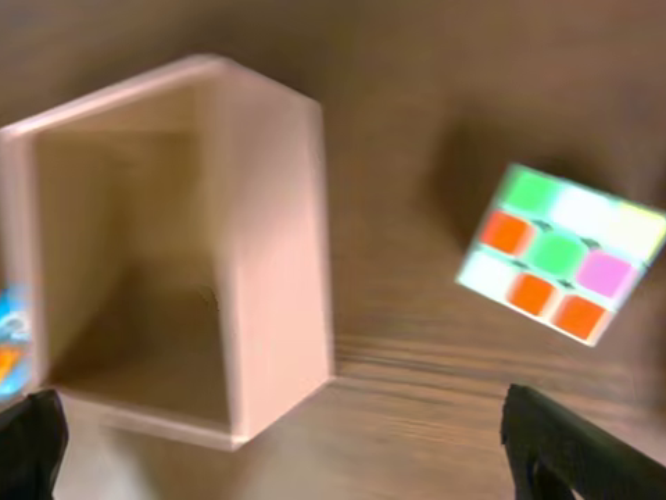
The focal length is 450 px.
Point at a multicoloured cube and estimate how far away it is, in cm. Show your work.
Position in the image: (568, 245)
Opposite edges: (533, 319), (594, 191)
Size in the image = √((594 − 533)² + (319 − 191)²) = 142 px
Actual size ≈ 5.7 cm
Distance from the camera = focal length × actual size ÷ size in the image = 450 × 5.7 ÷ 142 = 18.1 cm
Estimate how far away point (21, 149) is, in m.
0.316
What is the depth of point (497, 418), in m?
0.252
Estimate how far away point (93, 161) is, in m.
0.363
